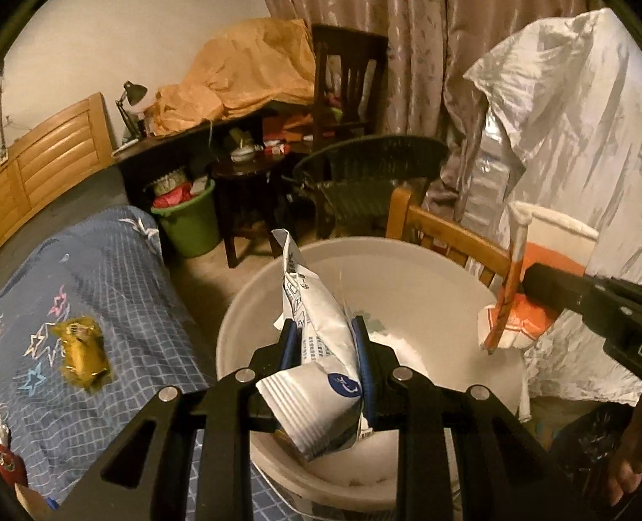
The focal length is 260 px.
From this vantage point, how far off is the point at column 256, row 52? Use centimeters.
~95.2 centimeters

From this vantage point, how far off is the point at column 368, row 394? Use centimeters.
~7.3 centimeters

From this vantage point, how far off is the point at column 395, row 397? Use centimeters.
~7.0 centimeters

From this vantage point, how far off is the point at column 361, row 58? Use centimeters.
~79.2 centimeters

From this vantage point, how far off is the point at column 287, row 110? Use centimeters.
~105.0 centimeters

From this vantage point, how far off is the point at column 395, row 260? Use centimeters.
~27.7 centimeters

